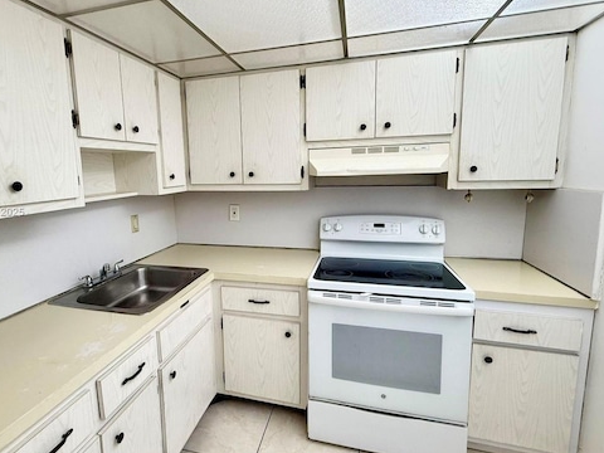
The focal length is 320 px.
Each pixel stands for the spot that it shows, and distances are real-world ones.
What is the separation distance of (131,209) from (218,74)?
1055mm

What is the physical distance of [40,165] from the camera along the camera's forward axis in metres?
1.05

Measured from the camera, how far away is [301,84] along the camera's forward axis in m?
1.89

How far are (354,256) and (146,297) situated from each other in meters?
1.35

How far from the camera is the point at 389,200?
2201 mm

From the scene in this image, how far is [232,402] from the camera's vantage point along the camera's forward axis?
6.99 feet

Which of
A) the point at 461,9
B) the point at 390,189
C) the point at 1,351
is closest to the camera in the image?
the point at 1,351

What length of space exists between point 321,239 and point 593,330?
1361mm

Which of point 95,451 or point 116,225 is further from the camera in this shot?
point 116,225

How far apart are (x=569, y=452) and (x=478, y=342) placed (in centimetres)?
65

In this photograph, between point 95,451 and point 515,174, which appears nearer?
point 95,451

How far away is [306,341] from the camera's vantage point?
1.86m

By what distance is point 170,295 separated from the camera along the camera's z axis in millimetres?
1511

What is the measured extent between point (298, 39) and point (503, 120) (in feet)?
3.79

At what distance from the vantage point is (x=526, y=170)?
1.82 meters

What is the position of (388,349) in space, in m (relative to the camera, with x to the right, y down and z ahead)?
(0.42, 0.62, 1.72)

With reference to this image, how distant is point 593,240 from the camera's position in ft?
5.17

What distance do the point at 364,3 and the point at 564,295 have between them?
1.57m

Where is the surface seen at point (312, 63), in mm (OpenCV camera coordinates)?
(49, -973, 1861)

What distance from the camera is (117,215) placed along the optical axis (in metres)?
1.87

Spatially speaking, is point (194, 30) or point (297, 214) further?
point (297, 214)

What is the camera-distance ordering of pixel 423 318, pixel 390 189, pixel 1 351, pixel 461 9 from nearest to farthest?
pixel 1 351 → pixel 461 9 → pixel 423 318 → pixel 390 189

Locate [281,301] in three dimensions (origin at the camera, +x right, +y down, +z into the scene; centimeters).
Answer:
(-14, 43, 185)
